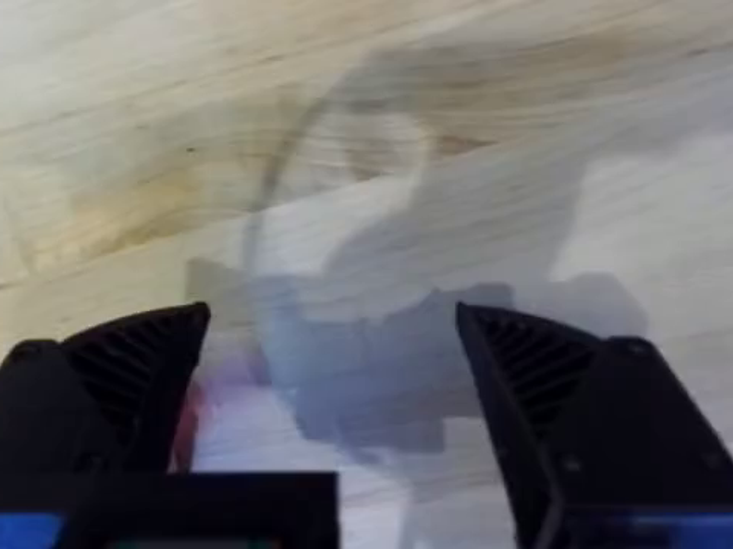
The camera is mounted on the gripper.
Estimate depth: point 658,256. 0.223 metres, roughly.
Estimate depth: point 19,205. 0.241 metres, roughly.
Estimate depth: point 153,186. 0.235 metres, roughly.
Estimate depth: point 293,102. 0.224 metres, roughly.
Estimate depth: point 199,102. 0.228 metres, roughly.
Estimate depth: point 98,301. 0.245 metres, roughly.
